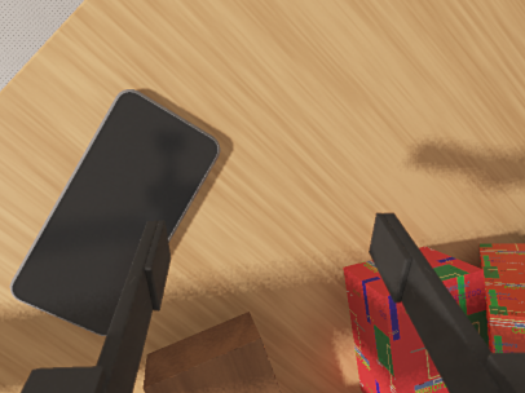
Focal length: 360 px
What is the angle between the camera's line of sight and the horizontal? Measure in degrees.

74°

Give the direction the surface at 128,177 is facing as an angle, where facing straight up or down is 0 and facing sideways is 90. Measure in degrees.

0°

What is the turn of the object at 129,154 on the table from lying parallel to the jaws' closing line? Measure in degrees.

57°

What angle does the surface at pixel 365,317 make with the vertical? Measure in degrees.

0°

